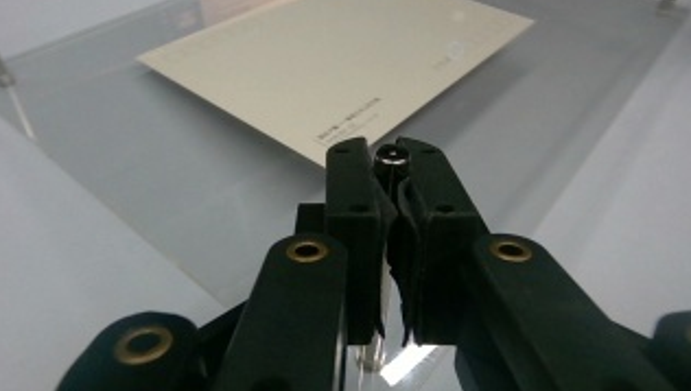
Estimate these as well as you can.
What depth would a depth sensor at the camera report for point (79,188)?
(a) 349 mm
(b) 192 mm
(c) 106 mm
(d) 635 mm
(b) 192 mm
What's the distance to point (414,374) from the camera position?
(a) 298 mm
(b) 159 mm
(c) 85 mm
(b) 159 mm
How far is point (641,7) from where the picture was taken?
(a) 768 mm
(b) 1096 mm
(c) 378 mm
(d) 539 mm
(c) 378 mm
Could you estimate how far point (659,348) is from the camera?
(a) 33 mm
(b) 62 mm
(b) 62 mm
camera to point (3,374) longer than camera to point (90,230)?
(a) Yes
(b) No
(b) No
